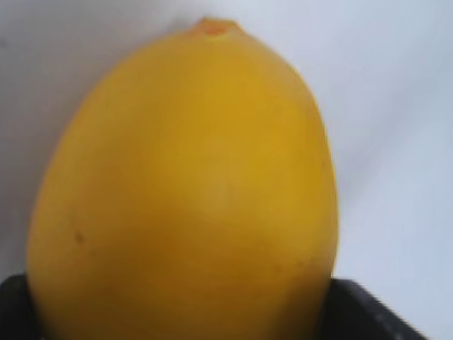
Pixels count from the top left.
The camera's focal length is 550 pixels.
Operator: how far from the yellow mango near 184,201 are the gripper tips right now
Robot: Close to 4.1cm.
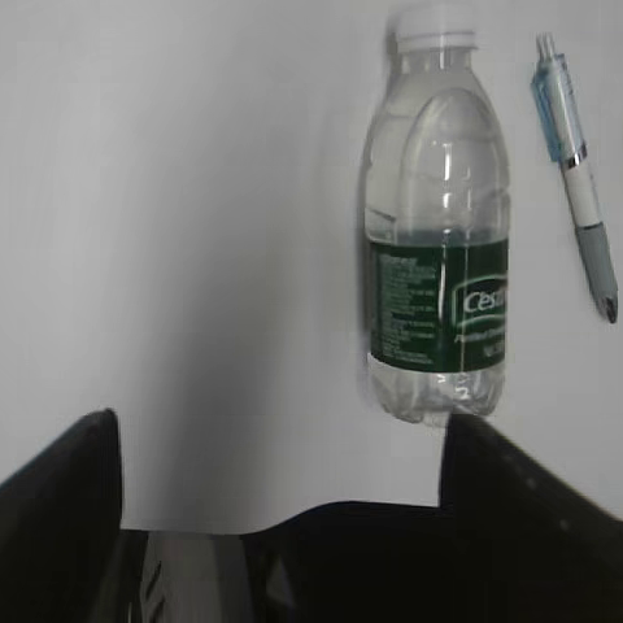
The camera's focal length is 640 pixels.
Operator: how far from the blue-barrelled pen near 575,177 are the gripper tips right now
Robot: Close to 24.8cm.
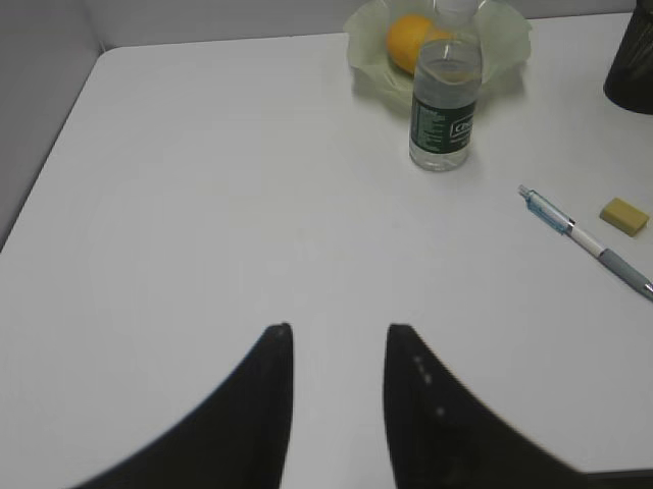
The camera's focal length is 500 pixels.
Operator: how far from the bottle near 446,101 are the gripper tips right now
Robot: Close to 36.3cm.
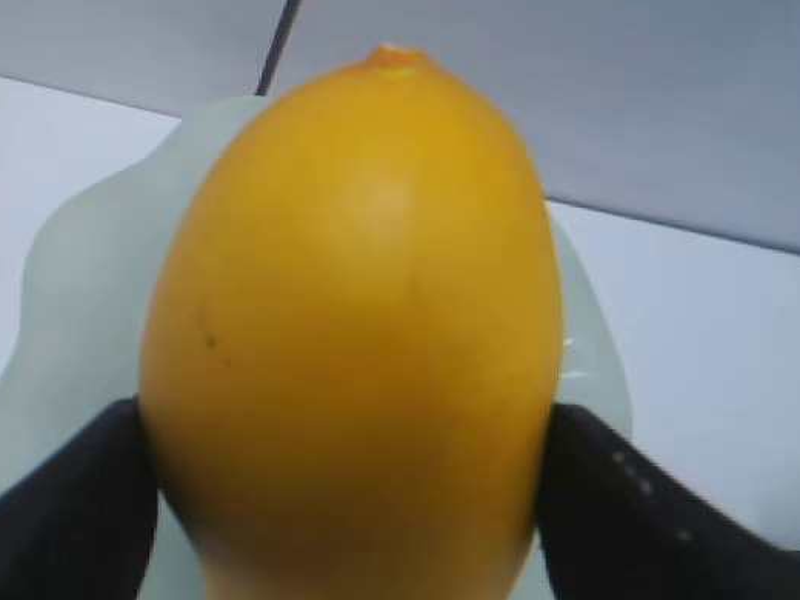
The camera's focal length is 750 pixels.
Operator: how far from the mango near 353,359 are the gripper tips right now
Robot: Close to 3.8cm.
